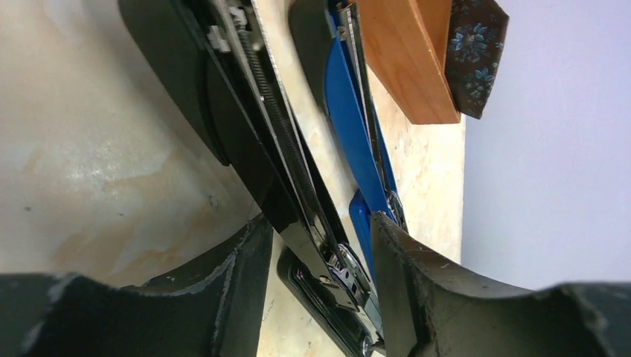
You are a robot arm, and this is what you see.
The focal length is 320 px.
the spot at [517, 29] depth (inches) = 24.8
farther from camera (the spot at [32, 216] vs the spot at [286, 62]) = spot at [286, 62]
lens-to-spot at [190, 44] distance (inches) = 3.4
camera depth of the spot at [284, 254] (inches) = 6.8
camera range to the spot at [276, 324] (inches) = 6.8
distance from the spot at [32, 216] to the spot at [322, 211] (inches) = 3.7
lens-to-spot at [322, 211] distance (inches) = 5.5
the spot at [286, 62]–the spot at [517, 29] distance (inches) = 26.0
